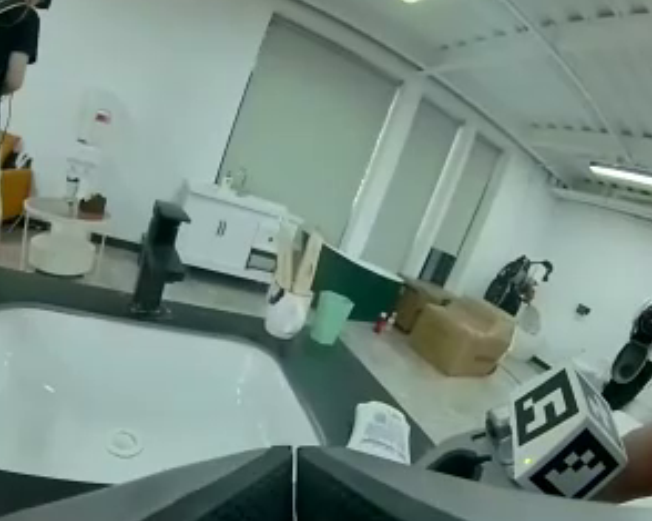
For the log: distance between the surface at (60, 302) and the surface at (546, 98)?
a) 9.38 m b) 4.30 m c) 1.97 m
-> b
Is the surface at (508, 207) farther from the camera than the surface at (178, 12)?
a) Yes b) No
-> a
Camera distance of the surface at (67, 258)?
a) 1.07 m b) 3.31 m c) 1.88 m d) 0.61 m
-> c
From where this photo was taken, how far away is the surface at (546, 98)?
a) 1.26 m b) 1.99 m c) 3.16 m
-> c
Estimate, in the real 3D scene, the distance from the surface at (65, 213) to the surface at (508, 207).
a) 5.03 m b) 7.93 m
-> a
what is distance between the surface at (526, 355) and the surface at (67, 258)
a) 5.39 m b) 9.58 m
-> a
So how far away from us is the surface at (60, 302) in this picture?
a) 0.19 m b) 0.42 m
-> b
